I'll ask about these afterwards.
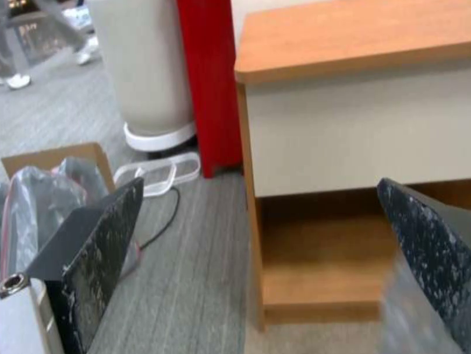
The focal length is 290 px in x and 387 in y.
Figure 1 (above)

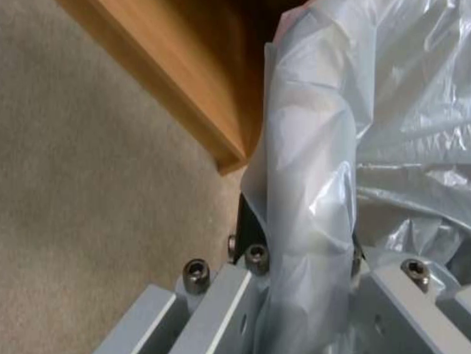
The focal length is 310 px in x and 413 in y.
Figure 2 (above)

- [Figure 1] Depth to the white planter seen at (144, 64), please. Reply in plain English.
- I'd say 96.9 centimetres.
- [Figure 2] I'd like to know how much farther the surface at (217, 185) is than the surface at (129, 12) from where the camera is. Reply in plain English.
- 15.3 centimetres.
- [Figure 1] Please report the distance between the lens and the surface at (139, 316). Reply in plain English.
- Roughly 67.5 centimetres.
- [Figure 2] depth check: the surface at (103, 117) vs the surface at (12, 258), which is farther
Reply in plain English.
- The surface at (103, 117) is farther.
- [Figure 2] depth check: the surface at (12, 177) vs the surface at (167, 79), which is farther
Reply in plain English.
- The surface at (167, 79) is further.
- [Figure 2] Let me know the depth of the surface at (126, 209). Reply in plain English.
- The surface at (126, 209) sits about 42.6 centimetres away.
